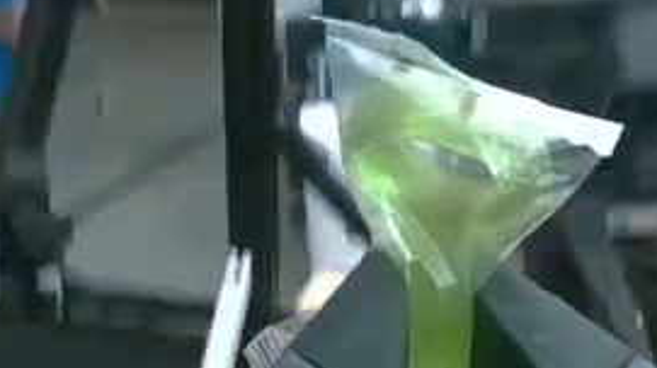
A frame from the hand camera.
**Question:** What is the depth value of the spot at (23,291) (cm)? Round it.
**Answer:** Around 78 cm.

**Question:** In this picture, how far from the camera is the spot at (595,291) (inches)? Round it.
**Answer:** Around 12 in.

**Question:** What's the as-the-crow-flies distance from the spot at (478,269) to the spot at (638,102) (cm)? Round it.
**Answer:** Around 26 cm.

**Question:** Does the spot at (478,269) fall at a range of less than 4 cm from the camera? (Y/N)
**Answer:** N.

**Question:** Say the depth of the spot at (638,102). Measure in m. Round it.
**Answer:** Around 0.33 m.

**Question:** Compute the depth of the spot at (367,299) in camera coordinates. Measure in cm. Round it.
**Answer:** Around 9 cm.

